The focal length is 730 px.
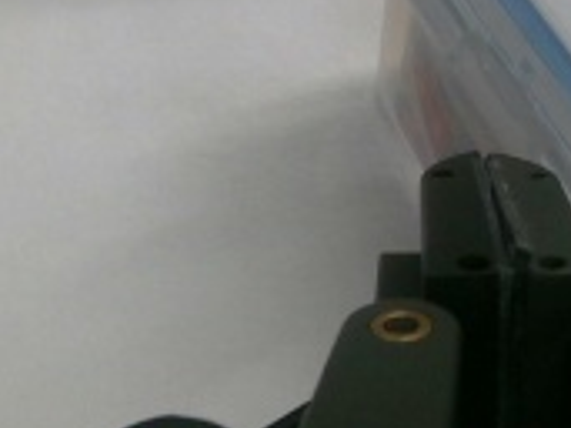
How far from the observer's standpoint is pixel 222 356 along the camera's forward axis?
5.62 inches

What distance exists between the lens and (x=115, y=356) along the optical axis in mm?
144

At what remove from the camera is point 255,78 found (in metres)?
0.177

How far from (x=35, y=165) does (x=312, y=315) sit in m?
0.067

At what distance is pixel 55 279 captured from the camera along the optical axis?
5.99 inches

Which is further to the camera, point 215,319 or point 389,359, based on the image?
point 215,319

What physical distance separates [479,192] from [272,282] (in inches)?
2.39

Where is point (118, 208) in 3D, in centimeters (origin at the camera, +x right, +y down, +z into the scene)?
(-3.3, -0.1, 16.0)

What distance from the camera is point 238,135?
0.555 ft

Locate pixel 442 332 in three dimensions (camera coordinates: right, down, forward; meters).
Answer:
(0.017, 0.012, 0.075)

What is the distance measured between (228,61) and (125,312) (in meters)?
0.066

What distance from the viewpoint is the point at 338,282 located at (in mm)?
150

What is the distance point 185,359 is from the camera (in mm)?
143

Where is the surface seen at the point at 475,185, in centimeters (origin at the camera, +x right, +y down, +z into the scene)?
(2.8, -0.4, 10.4)

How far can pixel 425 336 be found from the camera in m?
0.075

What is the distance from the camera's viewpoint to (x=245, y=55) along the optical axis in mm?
181

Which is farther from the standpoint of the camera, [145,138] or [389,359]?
[145,138]

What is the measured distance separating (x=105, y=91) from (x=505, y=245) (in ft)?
0.376

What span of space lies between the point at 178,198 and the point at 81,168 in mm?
21

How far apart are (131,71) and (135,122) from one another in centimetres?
1.5

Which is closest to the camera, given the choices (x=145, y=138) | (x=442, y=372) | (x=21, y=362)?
(x=442, y=372)

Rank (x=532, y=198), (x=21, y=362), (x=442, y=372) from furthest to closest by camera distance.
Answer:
(x=21, y=362)
(x=532, y=198)
(x=442, y=372)

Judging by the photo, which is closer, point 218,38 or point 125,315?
point 125,315
